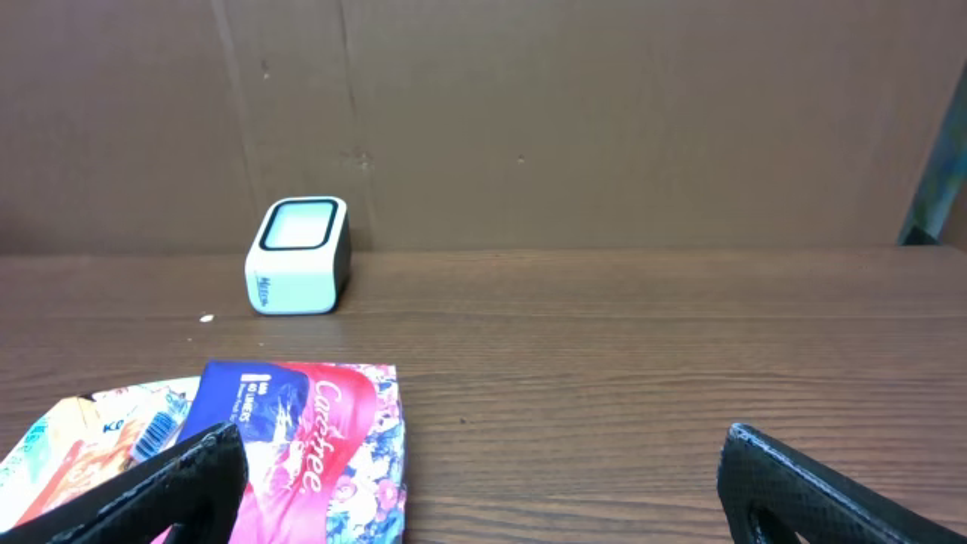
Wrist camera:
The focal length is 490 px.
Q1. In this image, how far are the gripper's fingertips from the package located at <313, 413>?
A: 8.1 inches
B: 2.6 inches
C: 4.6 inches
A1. A

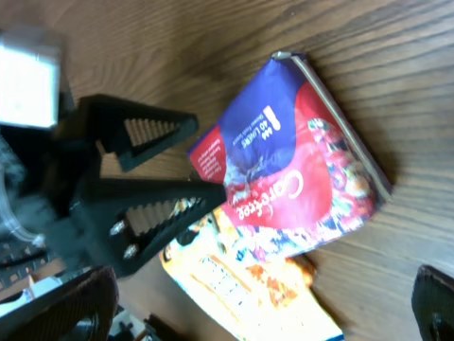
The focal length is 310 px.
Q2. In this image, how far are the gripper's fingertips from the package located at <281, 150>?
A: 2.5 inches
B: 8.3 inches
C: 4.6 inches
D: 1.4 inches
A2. C

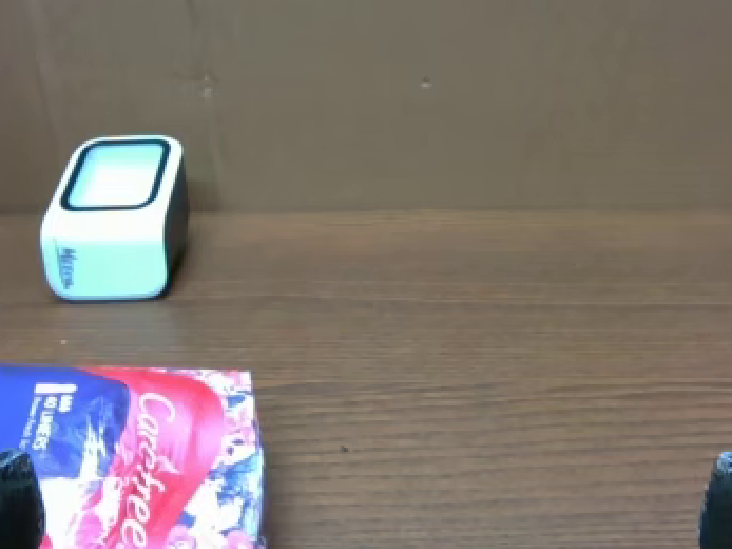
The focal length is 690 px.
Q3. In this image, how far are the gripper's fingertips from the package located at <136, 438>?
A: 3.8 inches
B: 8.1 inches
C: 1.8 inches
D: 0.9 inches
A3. B

